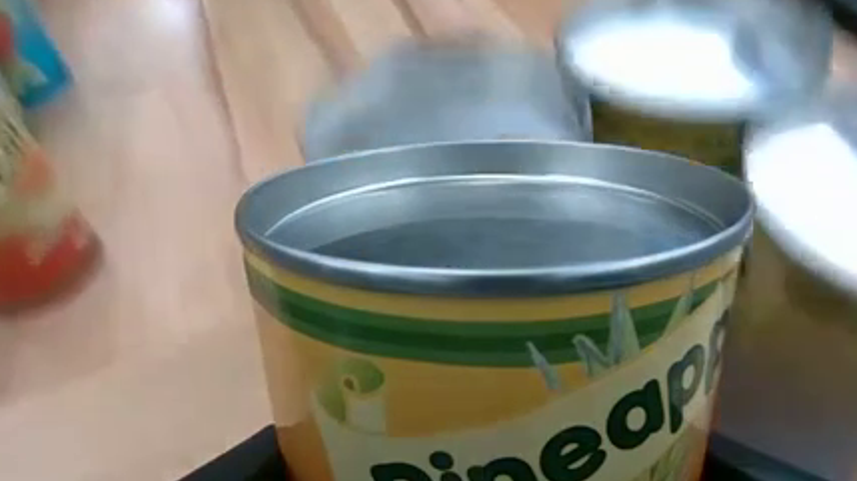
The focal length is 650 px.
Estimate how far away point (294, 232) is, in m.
0.10
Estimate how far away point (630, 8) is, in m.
0.18
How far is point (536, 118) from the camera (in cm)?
15.2
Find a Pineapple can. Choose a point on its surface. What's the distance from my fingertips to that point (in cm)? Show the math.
Where the fingertips would meet: pixel (491, 446), depth ≈ 10.9 cm
Pineapple can: pixel (492, 414), depth ≈ 6.7 cm
Ahead = object depth − fingertip depth = 6.7 − 10.9 = -4.2 cm
Right of the fingertips ≈ -0.4 cm
Down from the fingertips ≈ -1.0 cm
Straight-line distance = √(ahead² + right² + down²) = √((-4.2)² + (-0.4)² + (-1.0)²) = 4.3 cm
